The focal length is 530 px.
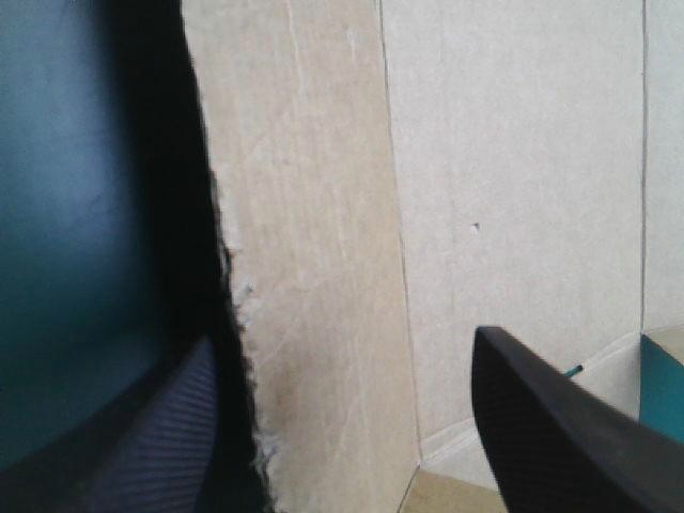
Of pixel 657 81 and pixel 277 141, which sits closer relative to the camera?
pixel 277 141

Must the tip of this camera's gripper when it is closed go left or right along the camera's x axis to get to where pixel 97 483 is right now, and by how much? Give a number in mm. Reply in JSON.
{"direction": "left", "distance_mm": 31}

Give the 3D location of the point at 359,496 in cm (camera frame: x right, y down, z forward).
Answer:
(0.7, 8.0, 16.1)

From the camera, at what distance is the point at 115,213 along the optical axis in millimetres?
148

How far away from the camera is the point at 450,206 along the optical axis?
8.60 inches

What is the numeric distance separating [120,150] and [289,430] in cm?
8.6

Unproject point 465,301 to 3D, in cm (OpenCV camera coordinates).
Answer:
(5.5, 3.1, 22.9)

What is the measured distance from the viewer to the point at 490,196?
0.231 m

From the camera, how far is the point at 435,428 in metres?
0.227

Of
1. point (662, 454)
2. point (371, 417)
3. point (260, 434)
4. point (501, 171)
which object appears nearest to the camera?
point (662, 454)

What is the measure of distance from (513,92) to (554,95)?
1.12 inches

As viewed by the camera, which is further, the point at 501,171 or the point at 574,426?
the point at 501,171

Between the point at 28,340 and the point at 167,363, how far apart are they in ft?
0.195

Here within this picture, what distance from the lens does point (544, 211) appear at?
0.253m

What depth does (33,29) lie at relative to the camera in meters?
0.132

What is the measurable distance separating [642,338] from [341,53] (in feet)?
0.870

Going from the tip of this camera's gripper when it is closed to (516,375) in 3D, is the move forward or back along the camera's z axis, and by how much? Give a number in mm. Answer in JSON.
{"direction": "back", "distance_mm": 27}

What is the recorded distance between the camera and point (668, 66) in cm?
30.2

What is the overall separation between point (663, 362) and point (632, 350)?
17 millimetres

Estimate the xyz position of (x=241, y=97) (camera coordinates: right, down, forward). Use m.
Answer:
(-0.022, -0.030, 0.120)

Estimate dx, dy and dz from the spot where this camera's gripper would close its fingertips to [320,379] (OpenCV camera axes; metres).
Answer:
(-0.006, 0.009, 0.022)

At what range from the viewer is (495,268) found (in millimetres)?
238

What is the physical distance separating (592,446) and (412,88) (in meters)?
0.154

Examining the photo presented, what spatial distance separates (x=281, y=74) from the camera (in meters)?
0.134

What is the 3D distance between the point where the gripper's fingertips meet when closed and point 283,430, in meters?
0.024

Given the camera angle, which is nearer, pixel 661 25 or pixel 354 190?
pixel 354 190

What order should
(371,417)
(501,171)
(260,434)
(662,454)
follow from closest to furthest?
(662,454)
(260,434)
(371,417)
(501,171)
